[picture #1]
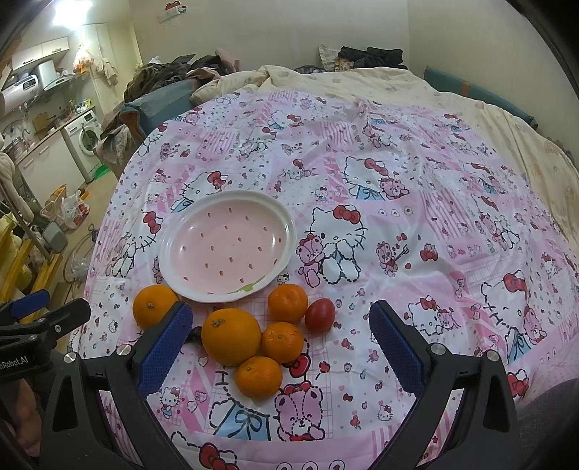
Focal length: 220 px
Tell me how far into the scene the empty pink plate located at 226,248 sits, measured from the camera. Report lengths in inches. 12.6 inches
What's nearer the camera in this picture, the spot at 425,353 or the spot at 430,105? the spot at 425,353
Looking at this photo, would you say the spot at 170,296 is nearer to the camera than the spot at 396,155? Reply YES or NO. YES
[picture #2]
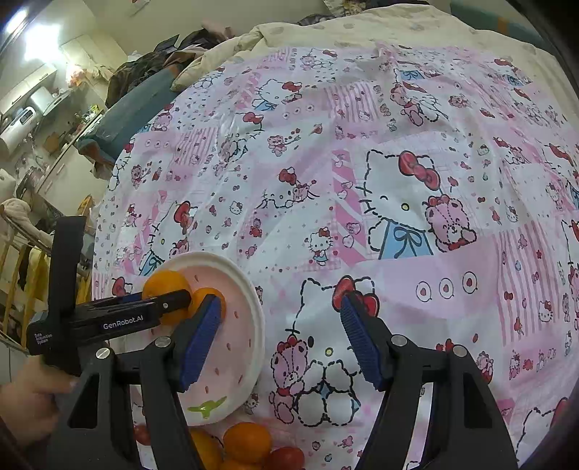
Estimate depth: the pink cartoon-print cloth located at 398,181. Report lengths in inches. 8.1 inches
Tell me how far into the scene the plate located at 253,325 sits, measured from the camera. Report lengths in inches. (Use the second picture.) 7.6 inches
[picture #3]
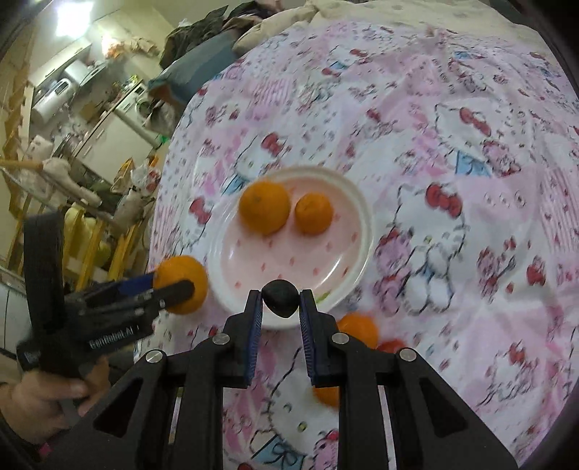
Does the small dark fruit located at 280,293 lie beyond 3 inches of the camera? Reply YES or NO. YES
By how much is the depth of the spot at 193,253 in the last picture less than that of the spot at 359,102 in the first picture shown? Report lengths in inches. 9.0 inches
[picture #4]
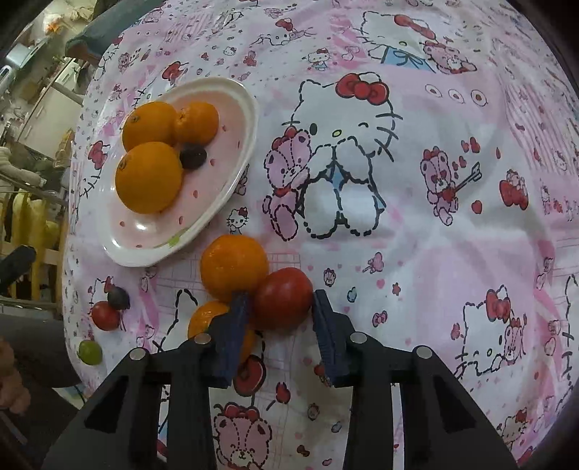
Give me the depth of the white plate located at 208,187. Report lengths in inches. 6.6 inches
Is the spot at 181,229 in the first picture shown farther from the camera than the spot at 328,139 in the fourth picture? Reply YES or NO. YES
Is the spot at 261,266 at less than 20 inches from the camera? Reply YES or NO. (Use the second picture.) YES
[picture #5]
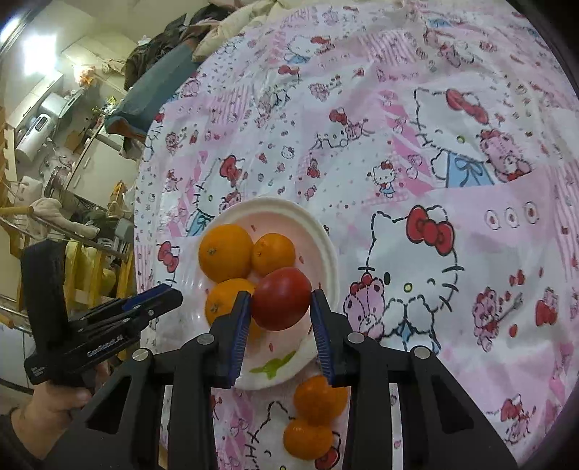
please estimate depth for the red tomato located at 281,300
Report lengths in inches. 4.4 inches
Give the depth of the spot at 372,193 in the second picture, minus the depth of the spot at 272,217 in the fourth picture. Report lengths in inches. 3.0 inches
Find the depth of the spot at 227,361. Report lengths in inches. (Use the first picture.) 7.4 inches
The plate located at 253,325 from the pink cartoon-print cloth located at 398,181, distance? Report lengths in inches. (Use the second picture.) 8.0 inches
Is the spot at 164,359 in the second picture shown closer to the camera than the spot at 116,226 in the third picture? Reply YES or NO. YES
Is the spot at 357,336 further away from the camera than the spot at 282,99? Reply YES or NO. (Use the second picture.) NO
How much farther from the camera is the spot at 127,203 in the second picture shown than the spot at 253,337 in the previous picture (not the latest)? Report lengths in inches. 9.9 inches
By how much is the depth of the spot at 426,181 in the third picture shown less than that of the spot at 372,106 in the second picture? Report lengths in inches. 2.9 inches
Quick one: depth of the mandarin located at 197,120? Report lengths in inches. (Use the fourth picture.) 6.2 inches
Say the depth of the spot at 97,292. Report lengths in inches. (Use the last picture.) 44.3 inches
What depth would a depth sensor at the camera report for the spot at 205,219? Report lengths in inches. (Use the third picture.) 12.5 inches
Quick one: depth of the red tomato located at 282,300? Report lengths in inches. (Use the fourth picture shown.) 4.4 inches
